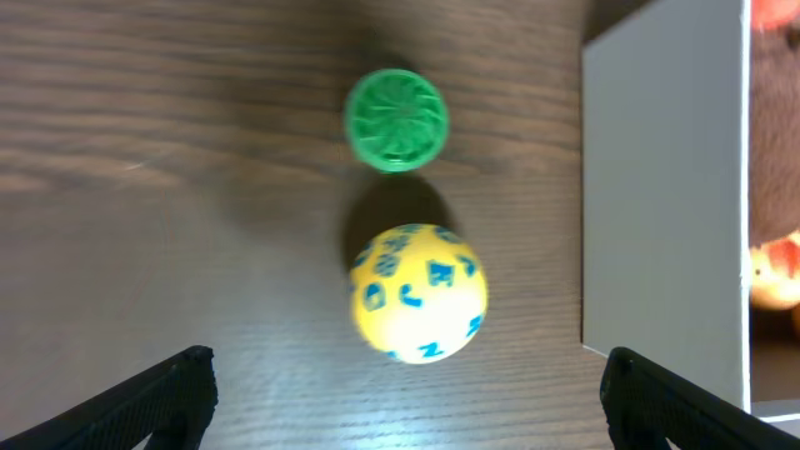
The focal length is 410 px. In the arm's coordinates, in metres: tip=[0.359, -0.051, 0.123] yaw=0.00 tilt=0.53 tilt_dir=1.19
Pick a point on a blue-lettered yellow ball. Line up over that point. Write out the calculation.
Blue-lettered yellow ball: pixel (418, 281)
Going straight down, the gripper lands at: (359, 308)
Gap right in the picture ≈ 0.023 m
Gap up in the picture ≈ 0.013 m
Picture right, in the arm's axes = (cos(yaw), sin(yaw)) = (cos(0.00), sin(0.00)) = (1.000, 0.000)
Picture up, in the arm's axes = (-sin(yaw), cos(yaw)) = (0.000, 1.000)
Move = gap right × picture right + gap up × picture up = 0.023 × (1.000, 0.000) + 0.013 × (0.000, 1.000) = (0.023, 0.013) m
Target = tip + move = (0.359, -0.051) + (0.023, 0.013) = (0.382, -0.038) m
Length of the move = √(0.023² + 0.013²) = 0.026 m
Lined up before the move (within 0.02 m)? 0.026 ≥ 0.02, so no
